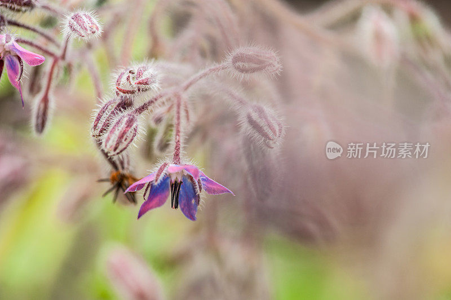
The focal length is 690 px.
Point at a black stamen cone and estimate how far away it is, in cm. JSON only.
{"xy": [175, 194], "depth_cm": 14.1}
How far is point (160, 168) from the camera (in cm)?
13.0
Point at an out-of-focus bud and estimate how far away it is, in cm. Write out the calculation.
Pixel: (379, 37)
Endpoints: (368, 6), (388, 67)
Size in the image = √((388 - 368)² + (67 - 6)²) = 64 px
True size ≈ 1.8 cm
Distance from the camera = focal length × true size / size in the image = 690 × 1.8 / 64 = 19.4 cm
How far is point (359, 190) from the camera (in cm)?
22.6
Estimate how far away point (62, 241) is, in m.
0.258
